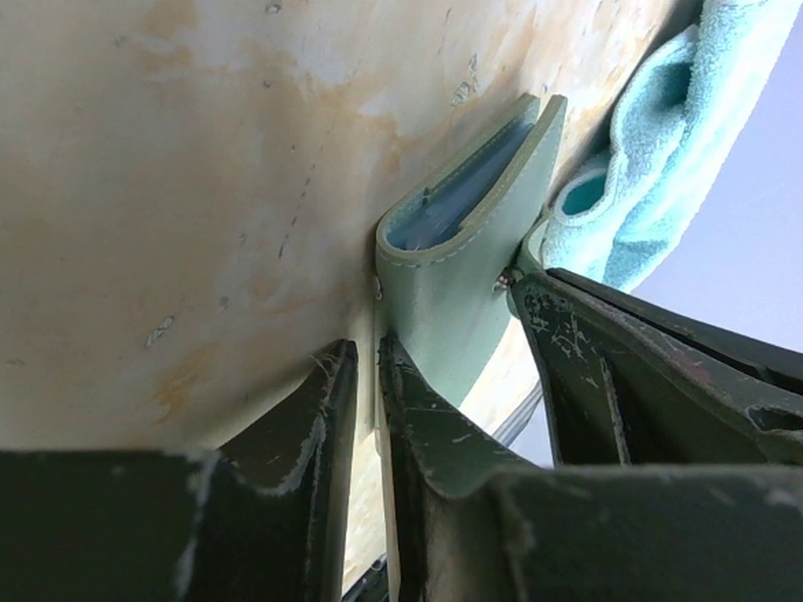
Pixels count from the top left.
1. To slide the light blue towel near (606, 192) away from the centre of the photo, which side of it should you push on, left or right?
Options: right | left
left
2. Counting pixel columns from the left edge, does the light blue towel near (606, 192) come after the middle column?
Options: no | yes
yes
